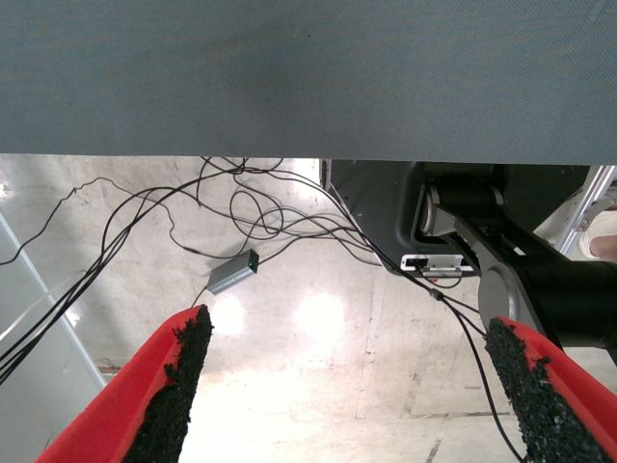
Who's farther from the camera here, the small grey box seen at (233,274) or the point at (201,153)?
The small grey box seen at (233,274).

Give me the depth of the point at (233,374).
Around 2017 mm.

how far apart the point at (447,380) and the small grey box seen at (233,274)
I get 1387 mm.

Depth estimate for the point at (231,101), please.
About 191 mm from the camera.

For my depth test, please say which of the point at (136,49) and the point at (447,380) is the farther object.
The point at (447,380), it's more distant.

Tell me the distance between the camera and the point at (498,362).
Approximately 94 mm.

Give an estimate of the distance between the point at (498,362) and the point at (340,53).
~149 mm

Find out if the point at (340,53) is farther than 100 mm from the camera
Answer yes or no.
yes

